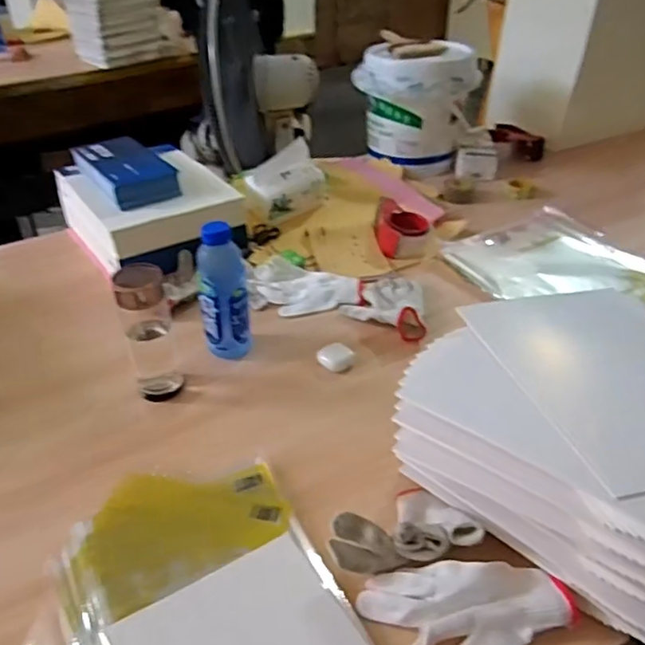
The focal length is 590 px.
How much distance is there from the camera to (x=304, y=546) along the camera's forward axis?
1.970 feet

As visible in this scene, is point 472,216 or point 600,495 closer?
point 600,495

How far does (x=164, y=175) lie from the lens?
1.088 m

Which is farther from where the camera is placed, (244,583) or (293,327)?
(293,327)

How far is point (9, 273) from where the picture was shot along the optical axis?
113.3 centimetres

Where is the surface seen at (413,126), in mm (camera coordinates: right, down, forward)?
(200, -433, 1383)

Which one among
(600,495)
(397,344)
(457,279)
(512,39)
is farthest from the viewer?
(512,39)

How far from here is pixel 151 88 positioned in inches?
92.16

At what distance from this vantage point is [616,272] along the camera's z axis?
1.057 m

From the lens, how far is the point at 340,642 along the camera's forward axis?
0.518 m

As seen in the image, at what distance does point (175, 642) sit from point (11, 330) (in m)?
0.574

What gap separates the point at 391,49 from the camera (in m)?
1.403

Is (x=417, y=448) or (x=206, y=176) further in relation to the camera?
(x=206, y=176)

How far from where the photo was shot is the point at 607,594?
519 mm

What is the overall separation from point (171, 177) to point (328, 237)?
31.2 cm

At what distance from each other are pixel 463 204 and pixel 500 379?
0.787 metres

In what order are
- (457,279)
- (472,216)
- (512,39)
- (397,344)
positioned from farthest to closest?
(512,39)
(472,216)
(457,279)
(397,344)

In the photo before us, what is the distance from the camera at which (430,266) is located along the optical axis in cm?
109.6

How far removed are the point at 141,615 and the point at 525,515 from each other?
37.6cm

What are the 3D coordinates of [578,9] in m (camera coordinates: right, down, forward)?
(0.569, -0.693, 1.440)

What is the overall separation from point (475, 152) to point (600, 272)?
47.2 centimetres

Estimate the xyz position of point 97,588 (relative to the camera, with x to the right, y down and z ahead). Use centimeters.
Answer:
(-22.8, 27.0, 55.9)

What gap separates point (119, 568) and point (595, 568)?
0.458 meters
